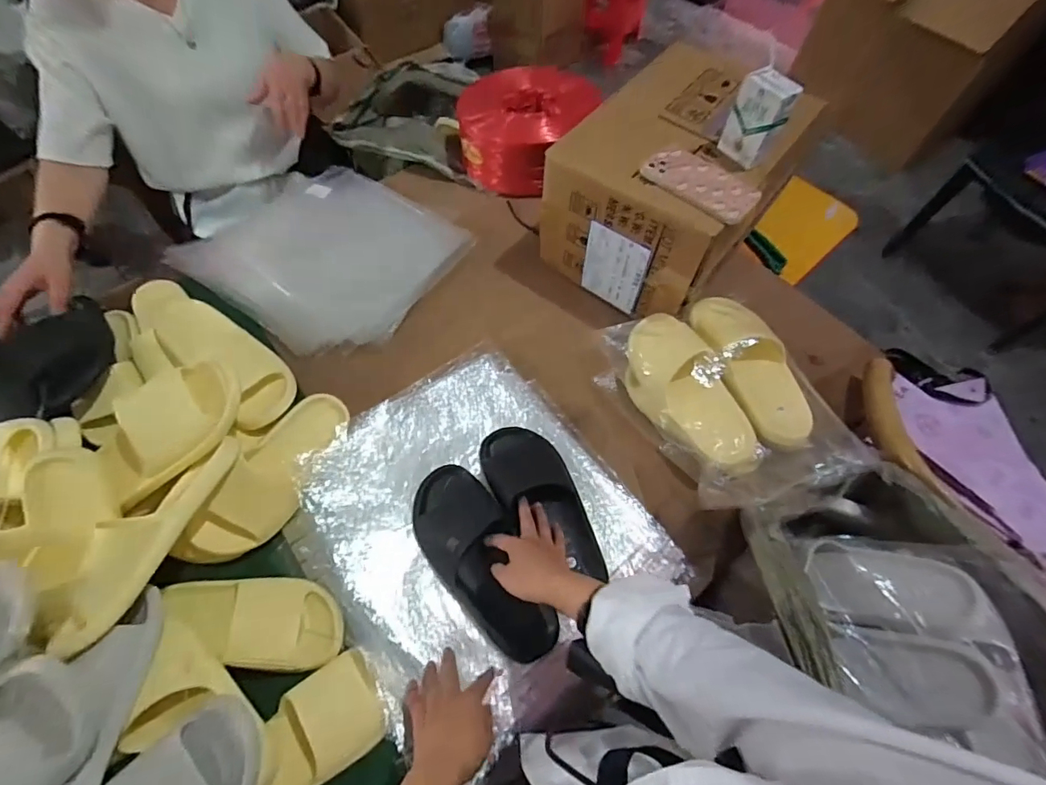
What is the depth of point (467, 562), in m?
0.600
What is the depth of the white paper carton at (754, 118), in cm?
67.2
